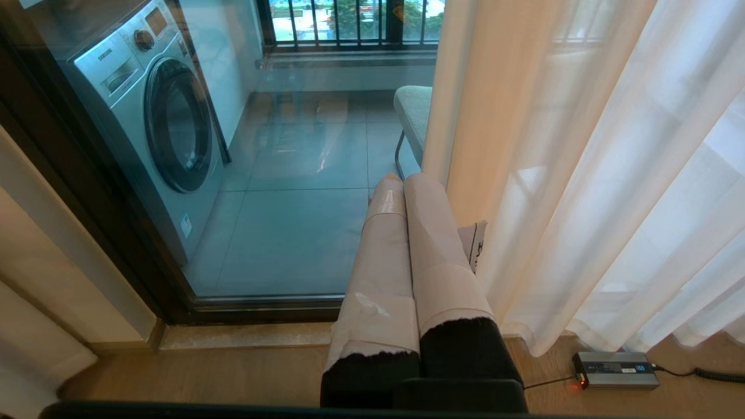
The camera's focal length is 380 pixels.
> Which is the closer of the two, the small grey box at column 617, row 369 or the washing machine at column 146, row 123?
The washing machine.
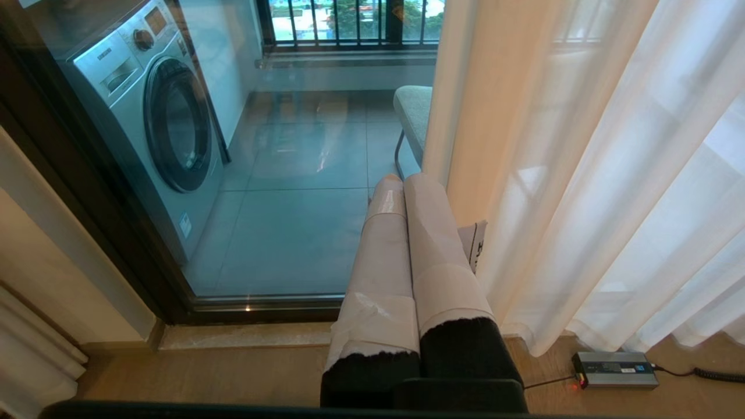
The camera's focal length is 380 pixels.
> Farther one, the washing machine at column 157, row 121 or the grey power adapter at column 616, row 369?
The grey power adapter.
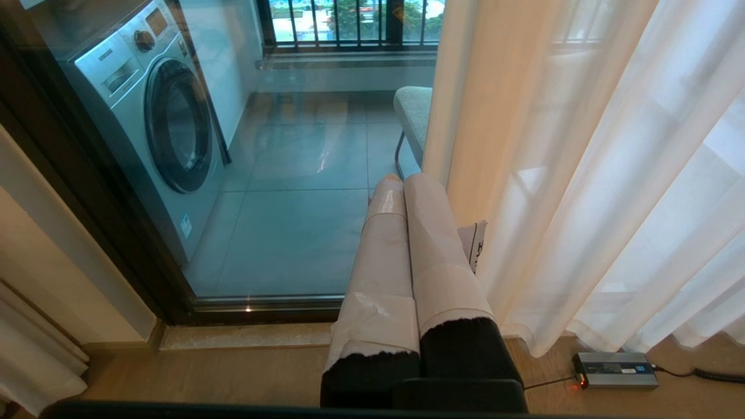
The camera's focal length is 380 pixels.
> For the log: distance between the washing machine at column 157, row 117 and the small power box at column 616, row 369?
146.2 centimeters.
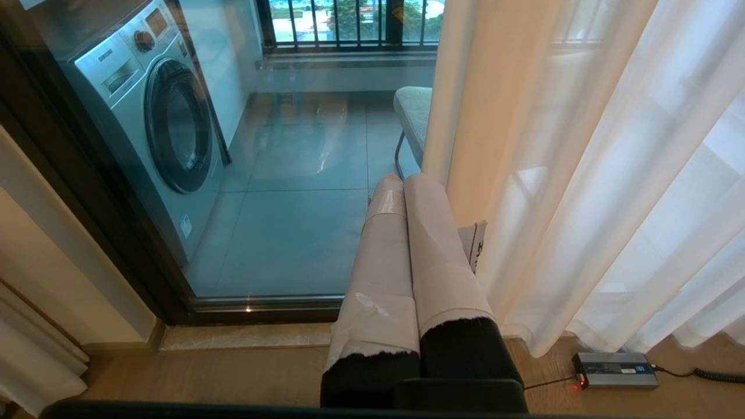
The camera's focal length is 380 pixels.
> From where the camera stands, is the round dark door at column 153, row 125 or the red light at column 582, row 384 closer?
The round dark door.
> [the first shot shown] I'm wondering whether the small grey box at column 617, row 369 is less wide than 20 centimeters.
Yes.
